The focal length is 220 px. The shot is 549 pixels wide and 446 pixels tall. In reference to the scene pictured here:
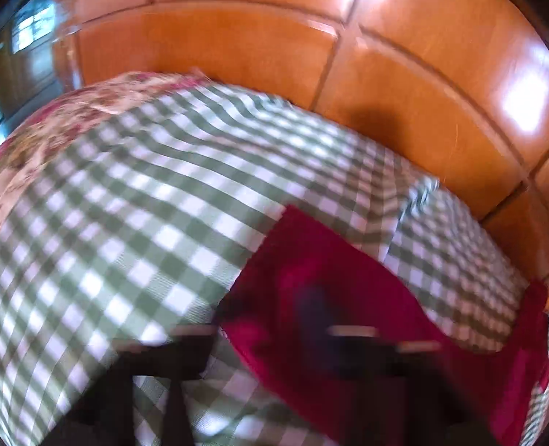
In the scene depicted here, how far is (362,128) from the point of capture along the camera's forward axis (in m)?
0.276

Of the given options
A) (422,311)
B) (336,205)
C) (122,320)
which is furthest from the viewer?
(336,205)

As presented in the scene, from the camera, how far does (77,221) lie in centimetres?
10.2

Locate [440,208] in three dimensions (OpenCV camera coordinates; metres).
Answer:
(0.194, -0.020, 0.210)

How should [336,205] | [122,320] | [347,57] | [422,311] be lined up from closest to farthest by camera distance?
[122,320], [422,311], [336,205], [347,57]

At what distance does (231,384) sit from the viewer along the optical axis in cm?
7.9

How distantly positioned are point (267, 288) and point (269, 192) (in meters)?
0.070

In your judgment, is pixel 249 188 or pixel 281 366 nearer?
pixel 281 366

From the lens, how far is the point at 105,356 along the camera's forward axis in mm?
69

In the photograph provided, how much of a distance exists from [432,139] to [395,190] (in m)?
0.147

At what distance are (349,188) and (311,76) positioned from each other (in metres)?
0.179

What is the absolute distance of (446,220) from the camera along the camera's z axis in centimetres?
20.1

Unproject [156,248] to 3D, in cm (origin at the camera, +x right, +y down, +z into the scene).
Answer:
(-6.3, 1.3, 10.7)

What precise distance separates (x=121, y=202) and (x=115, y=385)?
0.360 ft

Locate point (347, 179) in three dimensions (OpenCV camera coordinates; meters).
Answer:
(0.065, -0.038, 0.187)

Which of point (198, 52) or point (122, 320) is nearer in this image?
point (122, 320)

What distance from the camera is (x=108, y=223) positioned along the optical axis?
0.107 m

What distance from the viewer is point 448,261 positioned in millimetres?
161

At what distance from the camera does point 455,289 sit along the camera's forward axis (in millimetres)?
143

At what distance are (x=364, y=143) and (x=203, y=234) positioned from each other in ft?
0.716

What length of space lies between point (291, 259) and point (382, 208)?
99mm

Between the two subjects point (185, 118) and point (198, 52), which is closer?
point (185, 118)

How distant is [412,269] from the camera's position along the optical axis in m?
0.141
